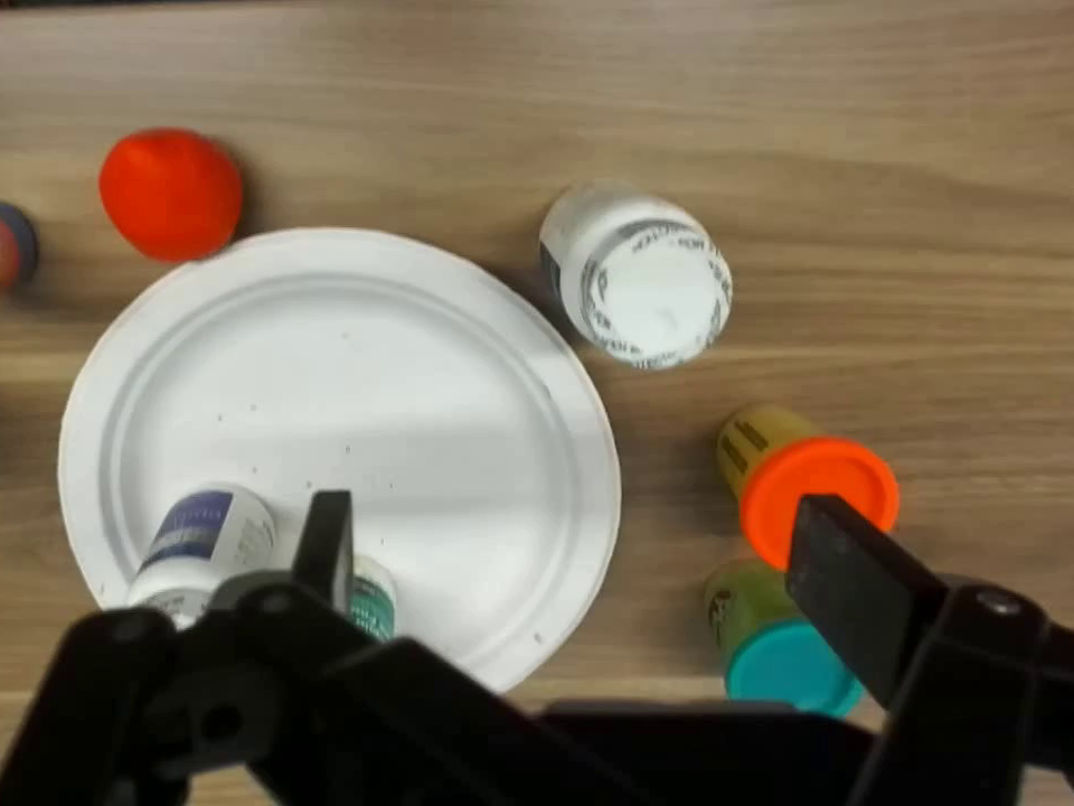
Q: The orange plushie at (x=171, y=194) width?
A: approximately 4.6cm
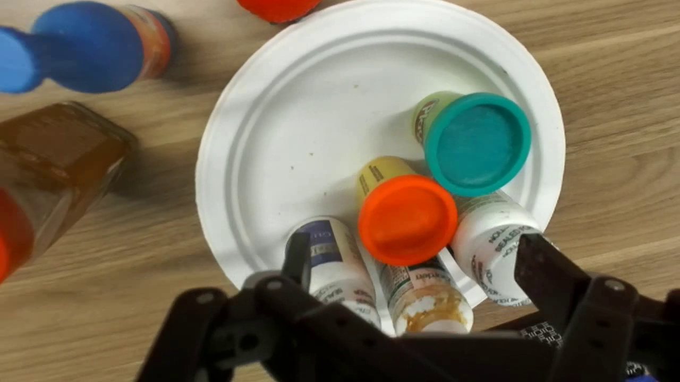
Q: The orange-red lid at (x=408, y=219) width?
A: approximately 5.0cm
